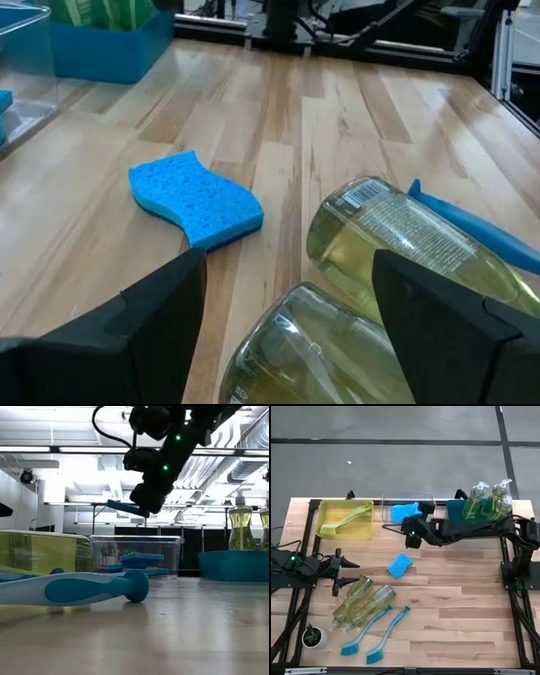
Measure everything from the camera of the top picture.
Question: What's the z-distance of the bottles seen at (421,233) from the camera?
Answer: approximately 20.7 cm

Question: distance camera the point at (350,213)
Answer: approximately 22.0 cm

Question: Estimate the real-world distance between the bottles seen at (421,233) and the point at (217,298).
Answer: approximately 13.1 cm

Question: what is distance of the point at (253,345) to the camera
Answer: approximately 14.6 cm

